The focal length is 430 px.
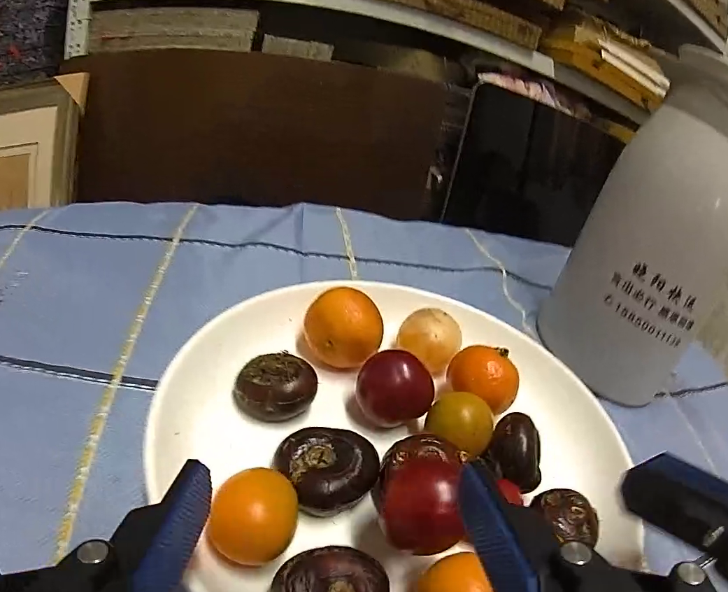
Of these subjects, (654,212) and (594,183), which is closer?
(654,212)

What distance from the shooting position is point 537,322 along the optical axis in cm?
37.7

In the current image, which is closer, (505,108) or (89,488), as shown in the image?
(89,488)

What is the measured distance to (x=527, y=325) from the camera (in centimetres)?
37.2

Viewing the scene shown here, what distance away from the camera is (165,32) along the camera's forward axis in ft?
2.541

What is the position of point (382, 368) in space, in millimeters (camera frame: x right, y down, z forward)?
(9, 36, 214)

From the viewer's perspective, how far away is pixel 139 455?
179 millimetres

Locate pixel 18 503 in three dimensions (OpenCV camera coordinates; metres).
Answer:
(-0.160, 0.090, 0.133)

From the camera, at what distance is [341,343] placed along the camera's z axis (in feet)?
0.775

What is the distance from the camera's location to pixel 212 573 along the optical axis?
11.9cm

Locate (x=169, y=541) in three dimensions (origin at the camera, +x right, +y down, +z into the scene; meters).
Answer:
(-0.043, 0.053, 0.076)

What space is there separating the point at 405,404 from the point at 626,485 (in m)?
0.118

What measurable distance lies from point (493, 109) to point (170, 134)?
29.15 inches

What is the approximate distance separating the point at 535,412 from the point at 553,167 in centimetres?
98.7

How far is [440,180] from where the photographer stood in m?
1.060

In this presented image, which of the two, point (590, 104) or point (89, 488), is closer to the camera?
point (89, 488)

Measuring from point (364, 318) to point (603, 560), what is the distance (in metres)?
0.186

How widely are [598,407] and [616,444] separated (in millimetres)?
29

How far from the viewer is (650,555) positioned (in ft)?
0.619

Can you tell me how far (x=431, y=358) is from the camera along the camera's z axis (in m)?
0.260

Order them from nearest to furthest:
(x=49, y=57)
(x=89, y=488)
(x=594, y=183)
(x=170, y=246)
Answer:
1. (x=89, y=488)
2. (x=170, y=246)
3. (x=49, y=57)
4. (x=594, y=183)

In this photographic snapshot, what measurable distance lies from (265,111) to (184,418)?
0.853 metres

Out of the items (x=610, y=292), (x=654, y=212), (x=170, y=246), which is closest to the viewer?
(x=654, y=212)
